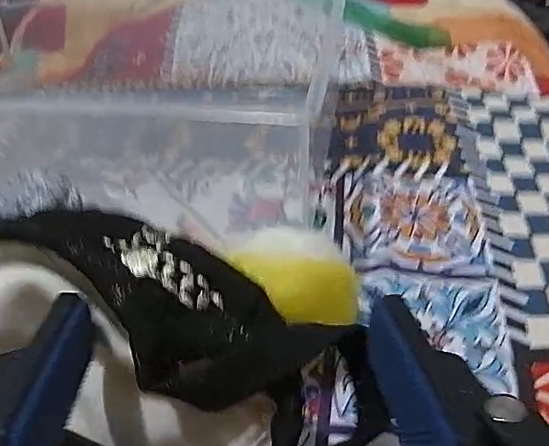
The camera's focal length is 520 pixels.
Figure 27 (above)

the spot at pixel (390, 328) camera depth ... 4.1 inches
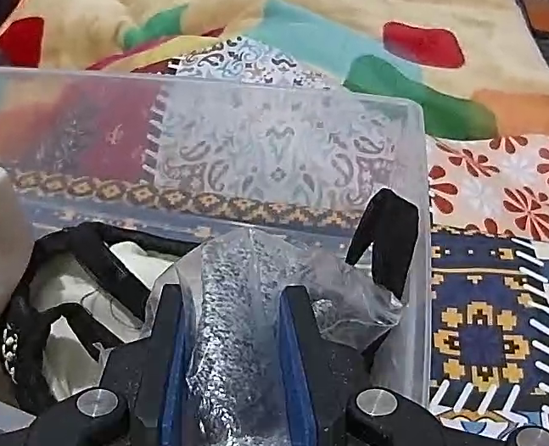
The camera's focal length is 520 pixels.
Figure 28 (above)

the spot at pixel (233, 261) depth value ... 5.1 inches
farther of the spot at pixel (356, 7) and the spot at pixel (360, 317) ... the spot at pixel (356, 7)
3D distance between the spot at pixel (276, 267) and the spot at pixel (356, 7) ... 19.5 inches
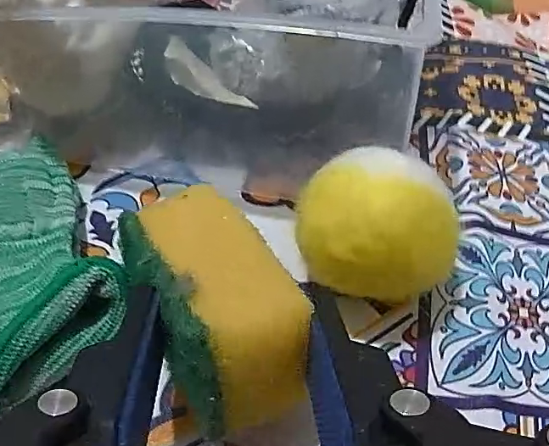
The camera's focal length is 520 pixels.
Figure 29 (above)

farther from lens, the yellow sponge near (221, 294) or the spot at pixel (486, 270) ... the spot at pixel (486, 270)
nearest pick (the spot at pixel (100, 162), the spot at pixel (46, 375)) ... the spot at pixel (46, 375)
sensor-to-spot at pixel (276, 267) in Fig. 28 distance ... 5.1 inches
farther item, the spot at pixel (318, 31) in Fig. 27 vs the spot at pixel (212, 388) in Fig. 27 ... the spot at pixel (318, 31) in Fig. 27
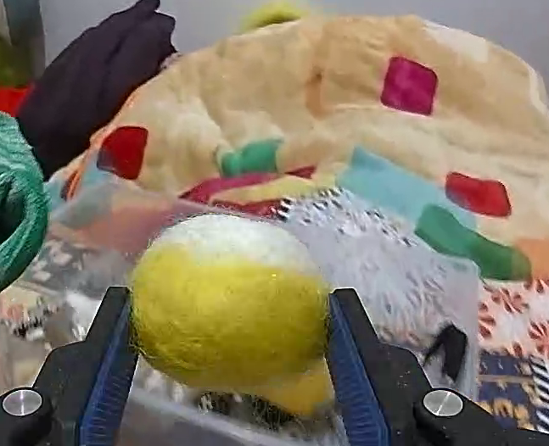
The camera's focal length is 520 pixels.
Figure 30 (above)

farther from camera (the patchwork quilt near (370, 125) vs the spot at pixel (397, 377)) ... the patchwork quilt near (370, 125)
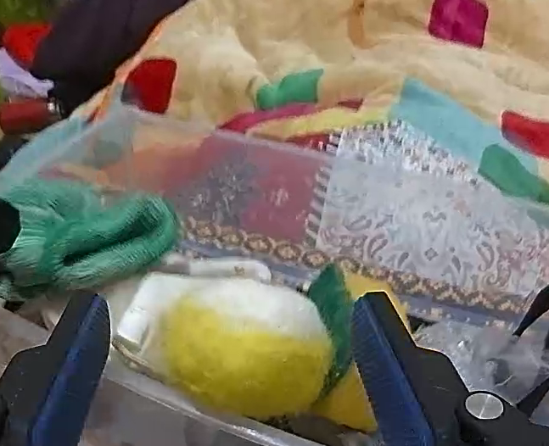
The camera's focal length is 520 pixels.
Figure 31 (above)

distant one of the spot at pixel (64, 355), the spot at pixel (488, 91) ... the spot at pixel (488, 91)
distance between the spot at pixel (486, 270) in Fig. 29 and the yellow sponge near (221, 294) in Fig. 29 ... 3.9 inches
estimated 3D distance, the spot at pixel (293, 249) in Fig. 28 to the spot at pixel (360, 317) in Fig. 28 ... 1.0 inches
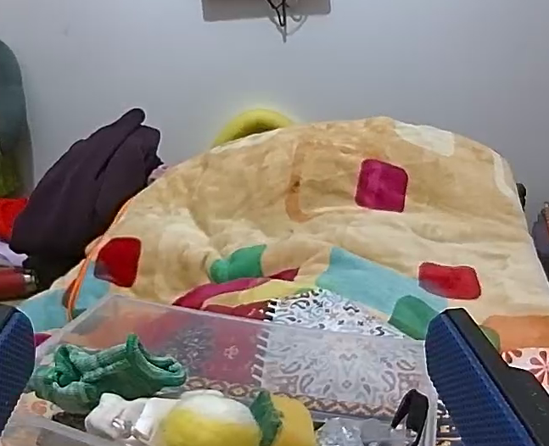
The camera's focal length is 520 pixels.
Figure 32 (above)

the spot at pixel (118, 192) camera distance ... 39.3 inches
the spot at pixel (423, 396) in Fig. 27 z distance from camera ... 3.3 inches
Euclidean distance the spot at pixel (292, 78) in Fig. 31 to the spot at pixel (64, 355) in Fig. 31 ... 23.6 inches
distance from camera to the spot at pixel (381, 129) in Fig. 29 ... 6.3 inches
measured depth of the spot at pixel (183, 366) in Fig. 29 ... 4.5 inches
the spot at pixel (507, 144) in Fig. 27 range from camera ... 10.4 inches
